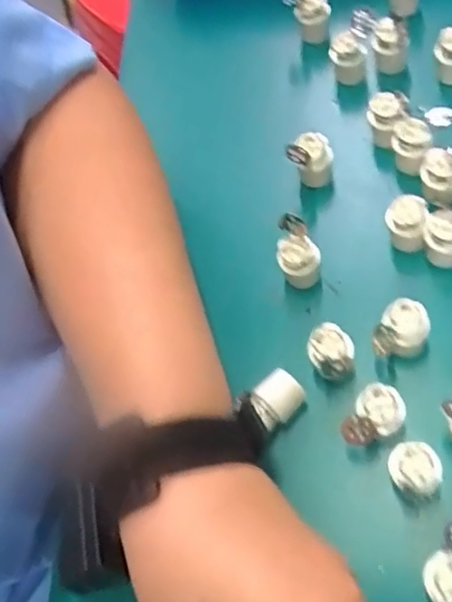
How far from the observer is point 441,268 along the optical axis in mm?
313

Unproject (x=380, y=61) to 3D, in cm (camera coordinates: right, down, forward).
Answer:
(9.8, -15.1, 37.9)

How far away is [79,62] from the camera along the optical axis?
0.312m

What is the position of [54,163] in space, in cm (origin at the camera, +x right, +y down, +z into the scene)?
(-7.7, -6.3, 28.9)

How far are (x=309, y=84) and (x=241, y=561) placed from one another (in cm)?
32.4

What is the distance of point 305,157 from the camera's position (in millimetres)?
338

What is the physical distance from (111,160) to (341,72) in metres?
0.170

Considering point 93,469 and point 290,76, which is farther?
point 290,76

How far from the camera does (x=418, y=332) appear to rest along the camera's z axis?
28.1 centimetres

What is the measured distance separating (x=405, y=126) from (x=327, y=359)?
5.75 inches

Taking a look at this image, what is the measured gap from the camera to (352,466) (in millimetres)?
297

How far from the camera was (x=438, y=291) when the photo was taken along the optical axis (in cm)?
31.5

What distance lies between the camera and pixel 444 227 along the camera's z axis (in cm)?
29.7

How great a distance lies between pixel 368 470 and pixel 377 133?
190mm

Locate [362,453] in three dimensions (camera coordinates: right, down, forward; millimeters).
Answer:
(68, 76, 295)

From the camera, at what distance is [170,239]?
30.1 centimetres

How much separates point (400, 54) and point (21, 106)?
22.9 cm

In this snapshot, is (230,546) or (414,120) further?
(414,120)

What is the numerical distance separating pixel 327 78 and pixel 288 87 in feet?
0.146

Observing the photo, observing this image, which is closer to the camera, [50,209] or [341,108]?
[50,209]

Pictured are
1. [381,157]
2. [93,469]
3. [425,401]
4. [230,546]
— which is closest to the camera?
[230,546]

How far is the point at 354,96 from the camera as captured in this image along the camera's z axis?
0.390 m

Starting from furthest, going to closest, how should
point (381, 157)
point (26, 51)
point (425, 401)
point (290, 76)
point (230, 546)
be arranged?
1. point (290, 76)
2. point (381, 157)
3. point (425, 401)
4. point (26, 51)
5. point (230, 546)
